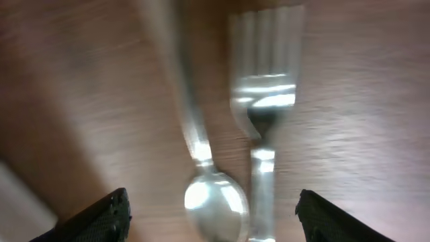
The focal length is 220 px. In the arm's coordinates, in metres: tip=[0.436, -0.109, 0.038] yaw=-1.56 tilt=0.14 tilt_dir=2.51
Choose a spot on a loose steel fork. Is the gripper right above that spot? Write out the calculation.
Loose steel fork: pixel (265, 135)
Where the gripper would land: (219, 137)
Error right in the picture ≈ 0.028 m
Error up in the picture ≈ 0.004 m
Picture right, in the arm's axes = (cos(yaw), sin(yaw)) = (cos(-1.56), sin(-1.56)) = (0.011, -1.000)
Picture up, in the arm's axes = (-sin(yaw), cos(yaw)) = (1.000, 0.011)
Move = error right · picture right + error up · picture up = 0.028 · (0.011, -1.000) + 0.004 · (1.000, 0.011) = (0.004, -0.028) m
Goal = tip + move = (0.436, -0.109) + (0.004, -0.028) = (0.440, -0.137) m
Length of the move = √(0.004² + (-0.028)²) = 0.028 m
Lined up (within 0.02 m)? 0.028 ≥ 0.02, so no
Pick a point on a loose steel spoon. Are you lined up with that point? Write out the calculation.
Loose steel spoon: pixel (209, 195)
Where the gripper would land: (219, 137)
Error right in the picture ≈ -0.007 m
Error up in the picture ≈ -0.053 m
Picture right, in the arm's axes = (cos(yaw), sin(yaw)) = (cos(-1.56), sin(-1.56)) = (0.011, -1.000)
Picture up, in the arm's axes = (-sin(yaw), cos(yaw)) = (1.000, 0.011)
Move = error right · picture right + error up · picture up = -0.007 · (0.011, -1.000) + (-0.053) · (1.000, 0.011) = (-0.053, 0.006) m
Goal = tip + move = (0.436, -0.109) + (-0.053, 0.006) = (0.383, -0.103) m
Length of the move = √((-0.053)² + 0.006²) = 0.053 m
Lined up (within 0.02 m)? 0.053 ≥ 0.02, so no
